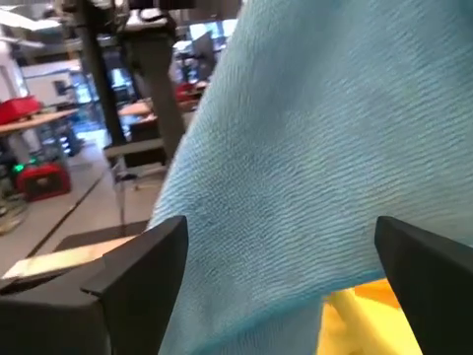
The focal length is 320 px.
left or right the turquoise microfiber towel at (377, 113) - Right.
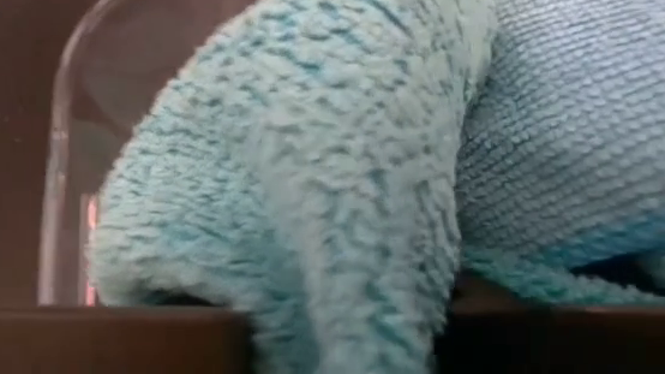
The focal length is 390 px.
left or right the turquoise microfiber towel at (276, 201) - Left.
